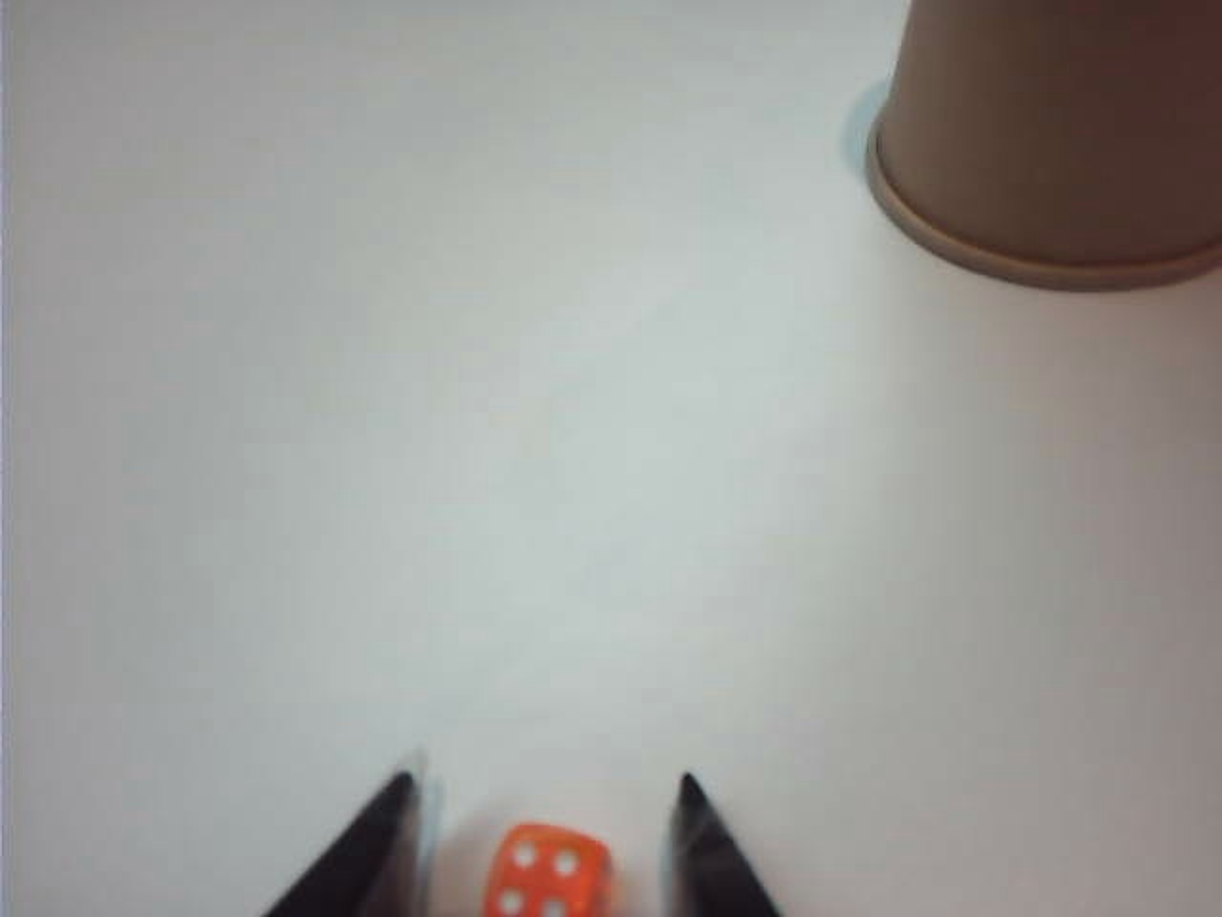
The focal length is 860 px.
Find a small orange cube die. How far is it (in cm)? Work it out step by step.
Location: (548, 870)
Edge pixels: (491, 870), (610, 870)
Size in pixels = 610 - 491 = 119 px
Real size: about 1.3 cm
Distance = focal length * real size / size in pixels = 860 * 1.3 / 119 = 9.4 cm
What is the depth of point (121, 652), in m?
0.128
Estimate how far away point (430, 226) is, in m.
0.179
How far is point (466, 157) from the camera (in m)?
0.192
